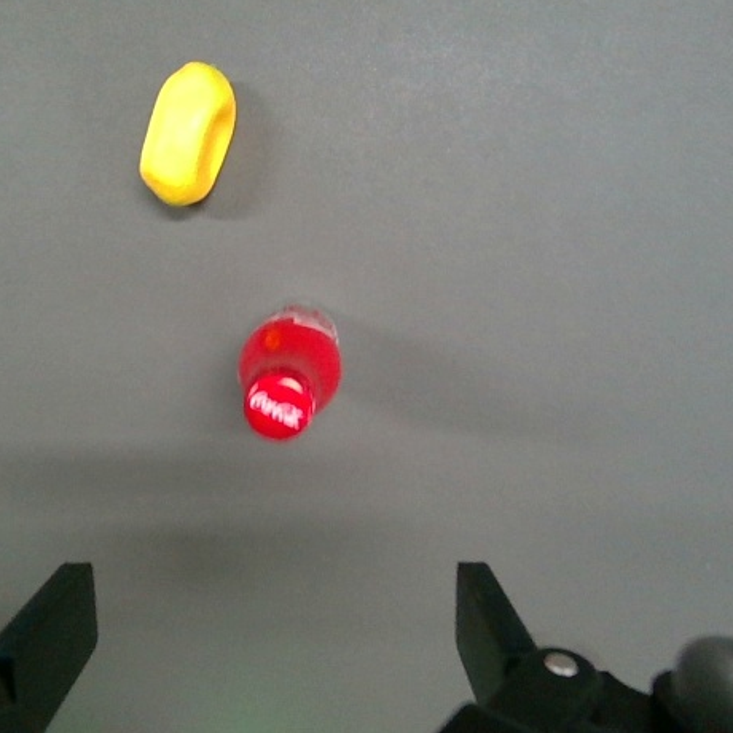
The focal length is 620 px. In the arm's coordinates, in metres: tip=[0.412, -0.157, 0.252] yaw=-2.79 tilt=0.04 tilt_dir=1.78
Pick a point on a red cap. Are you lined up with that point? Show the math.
Red cap: pixel (279, 399)
Spot straight below the gripper: (296, 378)
Error right in the image ≈ 0.000 m
Error up in the image ≈ 0.028 m (as if seen from straight overhead; perspective puts the point's pixel below the landing spot)
Image right, in the arm's axes = (cos(yaw), sin(yaw)) = (cos(-2.79), sin(-2.79)) = (-0.939, -0.344)
Image up, in the arm's axes = (-sin(yaw), cos(yaw)) = (0.344, -0.939)
Move = error right · image right + error up · image up = 0.000 · (-0.939, -0.344) + 0.028 · (0.344, -0.939) = (0.010, -0.026) m
New position = tip + move = (0.412, -0.157) + (0.010, -0.026) = (0.422, -0.183) m
Length of the move = √(0.010² + (-0.026)²) = 0.028 m
Lined up (within 0.02 m)? 0.028 ≥ 0.02, so no
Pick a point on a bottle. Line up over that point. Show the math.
Bottle: pixel (290, 359)
Spot straight below the gripper: (296, 378)
Error right in the image ≈ 0.002 m
Error up in the image ≈ 0.039 m
Image right, in the arm's axes = (cos(yaw), sin(yaw)) = (cos(-2.79), sin(-2.79)) = (-0.939, -0.344)
Image up, in the arm's axes = (-sin(yaw), cos(yaw)) = (0.344, -0.939)
Move = error right · image right + error up · image up = 0.002 · (-0.939, -0.344) + 0.039 · (0.344, -0.939) = (0.012, -0.037) m
New position = tip + move = (0.412, -0.157) + (0.012, -0.037) = (0.424, -0.194) m
Length of the move = √(0.012² + (-0.037)²) = 0.039 m
Lined up to begin with (within 0.02 m)? 0.039 ≥ 0.02, so no
